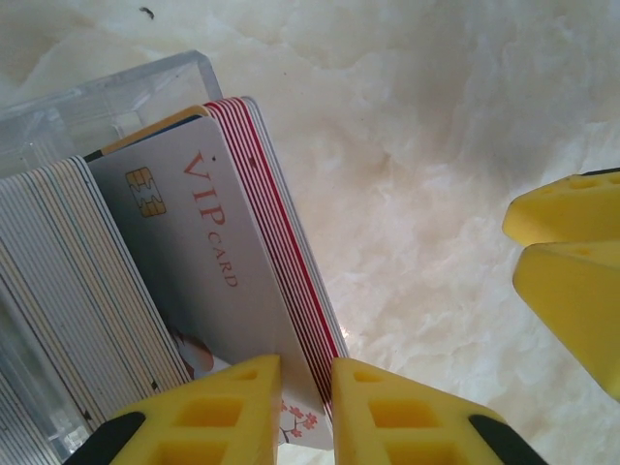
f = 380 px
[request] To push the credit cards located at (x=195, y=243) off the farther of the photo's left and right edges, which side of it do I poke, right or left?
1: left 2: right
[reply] 1
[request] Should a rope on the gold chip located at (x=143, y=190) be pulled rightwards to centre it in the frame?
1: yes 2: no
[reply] 1
